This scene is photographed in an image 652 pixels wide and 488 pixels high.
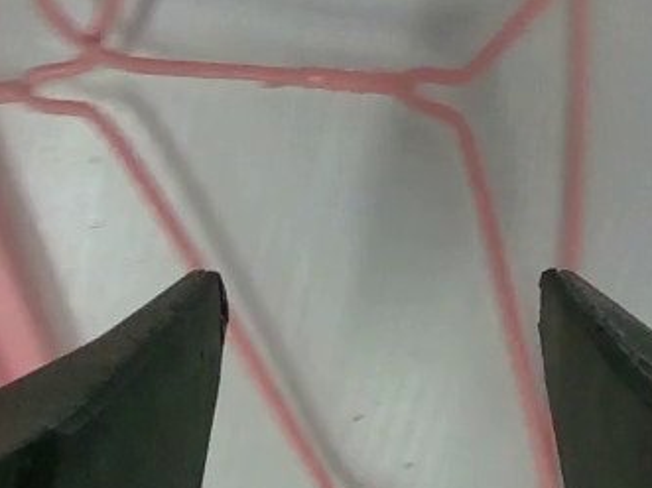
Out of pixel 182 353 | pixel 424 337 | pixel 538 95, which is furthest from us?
pixel 424 337

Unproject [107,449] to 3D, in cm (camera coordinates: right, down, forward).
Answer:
(-2.2, 2.1, 9.1)

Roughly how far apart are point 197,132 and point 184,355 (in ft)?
0.35

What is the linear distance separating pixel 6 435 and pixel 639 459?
0.06 metres

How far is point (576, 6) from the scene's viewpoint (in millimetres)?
207

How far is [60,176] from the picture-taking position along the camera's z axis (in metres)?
0.23

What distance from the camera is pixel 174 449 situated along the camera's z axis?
12.1 centimetres

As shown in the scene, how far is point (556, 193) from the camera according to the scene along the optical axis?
0.22 m

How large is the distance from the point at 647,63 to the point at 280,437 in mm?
142

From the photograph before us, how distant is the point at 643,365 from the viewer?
0.10m

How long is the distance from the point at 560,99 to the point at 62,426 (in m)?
0.17

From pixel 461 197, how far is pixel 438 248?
0.050 feet

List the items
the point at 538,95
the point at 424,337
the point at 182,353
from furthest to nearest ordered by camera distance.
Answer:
the point at 424,337, the point at 538,95, the point at 182,353

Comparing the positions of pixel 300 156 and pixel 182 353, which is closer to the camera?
pixel 182 353

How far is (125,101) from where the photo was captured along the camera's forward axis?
219mm

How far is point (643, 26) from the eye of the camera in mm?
208

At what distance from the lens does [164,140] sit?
22.2cm

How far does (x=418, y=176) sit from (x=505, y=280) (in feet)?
0.12

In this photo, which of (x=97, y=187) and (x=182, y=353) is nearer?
(x=182, y=353)

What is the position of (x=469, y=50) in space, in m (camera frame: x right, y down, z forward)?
(0.037, -0.049, 0.212)

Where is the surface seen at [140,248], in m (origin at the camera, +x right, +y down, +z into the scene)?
(-0.048, 0.001, 0.230)

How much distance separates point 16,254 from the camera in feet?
0.76
